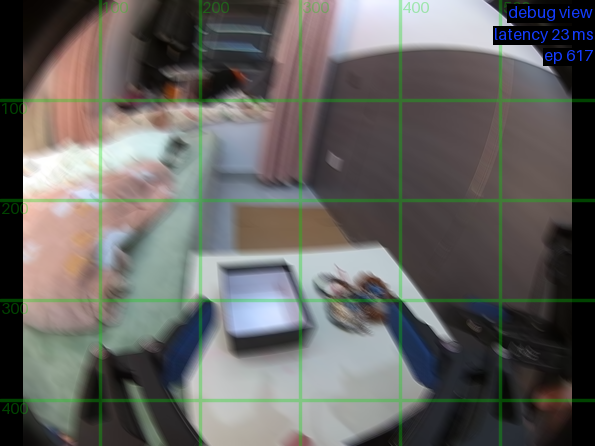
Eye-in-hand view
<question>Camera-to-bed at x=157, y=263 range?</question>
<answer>33.1 cm</answer>
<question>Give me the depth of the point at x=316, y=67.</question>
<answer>118.9 cm</answer>
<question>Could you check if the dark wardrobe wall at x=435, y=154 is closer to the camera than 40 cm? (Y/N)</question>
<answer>N</answer>
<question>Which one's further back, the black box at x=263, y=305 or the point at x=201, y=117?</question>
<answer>The point at x=201, y=117</answer>
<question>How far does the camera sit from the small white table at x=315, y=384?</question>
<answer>22.3 cm</answer>
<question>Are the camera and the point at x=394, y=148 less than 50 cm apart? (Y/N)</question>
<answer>N</answer>
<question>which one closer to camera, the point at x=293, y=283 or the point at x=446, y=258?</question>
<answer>The point at x=293, y=283</answer>
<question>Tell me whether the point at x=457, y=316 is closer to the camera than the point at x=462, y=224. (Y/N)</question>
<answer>Y</answer>
